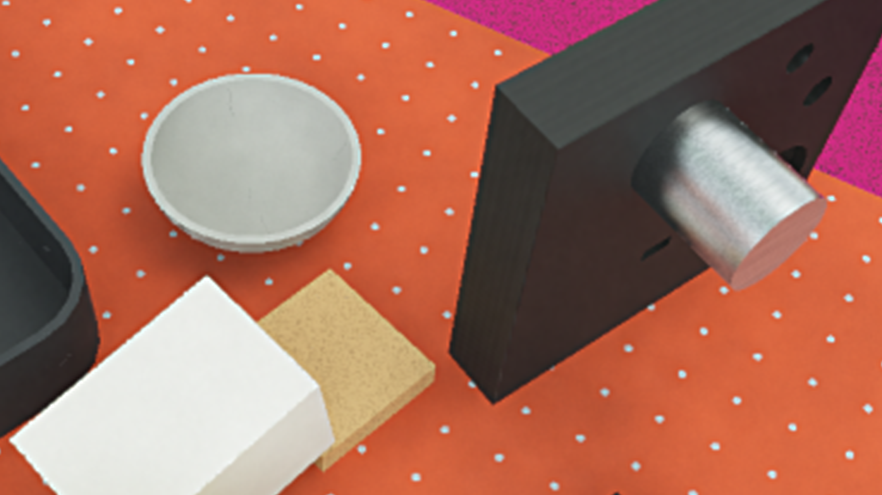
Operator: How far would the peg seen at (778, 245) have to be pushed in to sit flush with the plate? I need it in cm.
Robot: 4.3
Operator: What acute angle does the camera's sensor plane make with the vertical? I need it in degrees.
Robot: 54
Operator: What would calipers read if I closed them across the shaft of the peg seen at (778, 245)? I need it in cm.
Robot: 3.5
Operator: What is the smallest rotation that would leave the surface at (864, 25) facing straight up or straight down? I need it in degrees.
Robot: 90
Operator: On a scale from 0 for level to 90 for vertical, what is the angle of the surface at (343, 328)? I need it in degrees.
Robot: 0
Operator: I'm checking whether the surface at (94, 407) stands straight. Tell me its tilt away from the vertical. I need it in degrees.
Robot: 81
